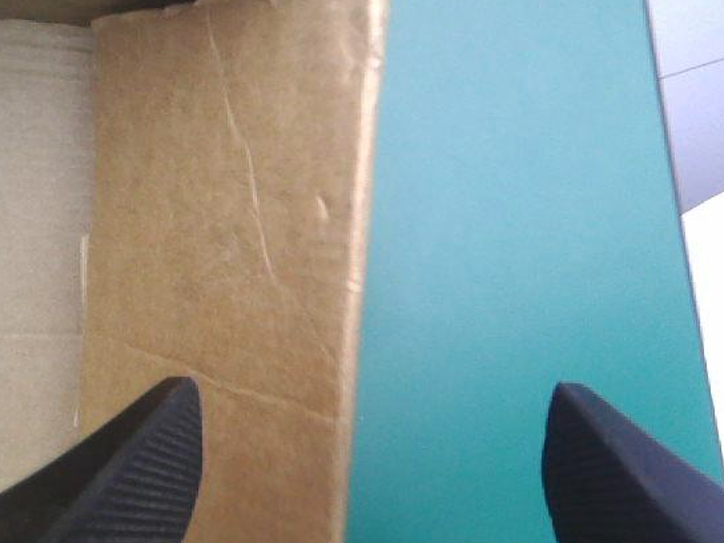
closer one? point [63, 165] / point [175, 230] point [175, 230]
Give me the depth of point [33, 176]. 0.21 metres
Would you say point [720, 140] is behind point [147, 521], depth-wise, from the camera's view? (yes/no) yes
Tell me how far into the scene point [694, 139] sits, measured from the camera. 0.27 metres
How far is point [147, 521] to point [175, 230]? 0.08 metres
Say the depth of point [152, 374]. 0.17 metres
